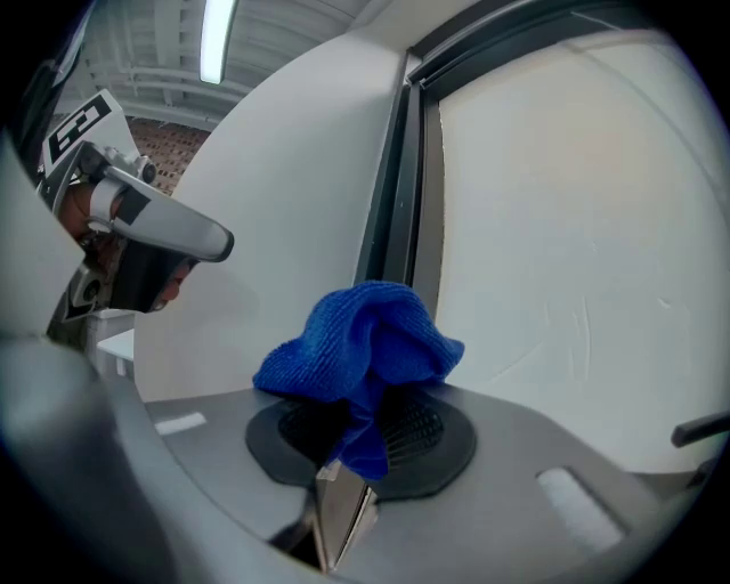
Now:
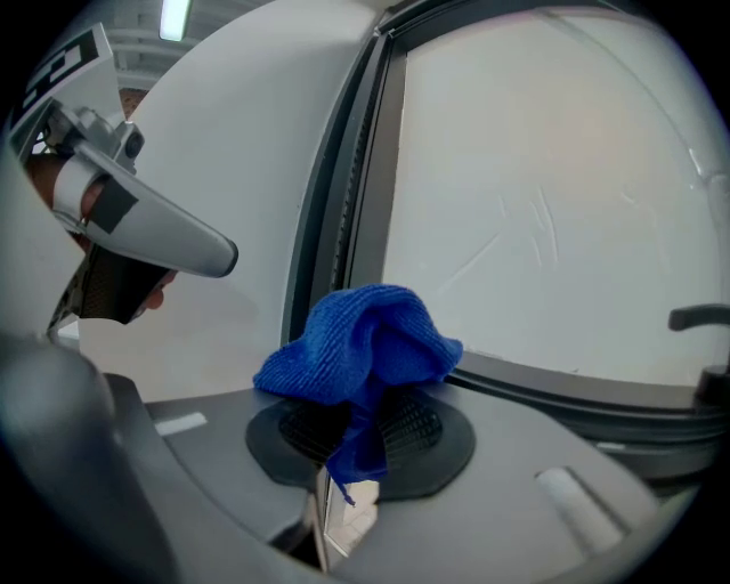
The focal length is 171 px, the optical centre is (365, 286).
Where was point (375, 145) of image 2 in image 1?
[424, 234]
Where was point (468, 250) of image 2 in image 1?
[510, 354]
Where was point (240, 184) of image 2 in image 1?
[292, 268]
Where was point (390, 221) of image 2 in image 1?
[436, 308]
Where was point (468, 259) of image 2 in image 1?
[509, 363]
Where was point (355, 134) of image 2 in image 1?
[405, 226]
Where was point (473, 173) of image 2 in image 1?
[521, 272]
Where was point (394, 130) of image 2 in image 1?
[438, 207]
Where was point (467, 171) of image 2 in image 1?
[515, 268]
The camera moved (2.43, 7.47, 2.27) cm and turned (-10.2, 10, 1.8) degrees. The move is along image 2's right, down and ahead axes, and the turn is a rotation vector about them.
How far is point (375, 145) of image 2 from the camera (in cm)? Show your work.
Same point in image 1: (424, 234)
Lens distortion: too large to triangulate
Depth ≈ 18.6 cm
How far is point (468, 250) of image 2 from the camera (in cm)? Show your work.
Same point in image 1: (510, 354)
Lens distortion: too large to triangulate
Depth ≈ 15.4 cm
